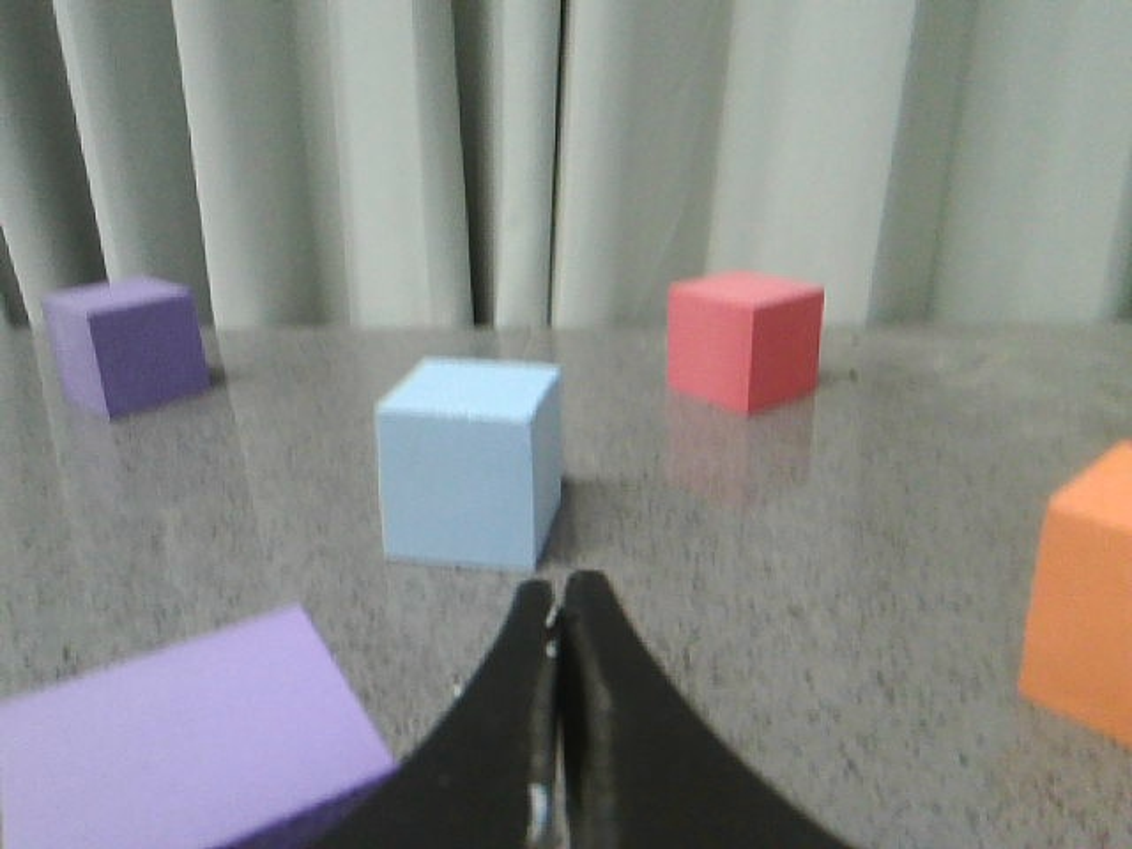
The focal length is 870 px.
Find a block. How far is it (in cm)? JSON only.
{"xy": [469, 428], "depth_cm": 31.4}
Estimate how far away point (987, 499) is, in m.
0.376
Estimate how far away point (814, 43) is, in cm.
58.1
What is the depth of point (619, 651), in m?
0.092
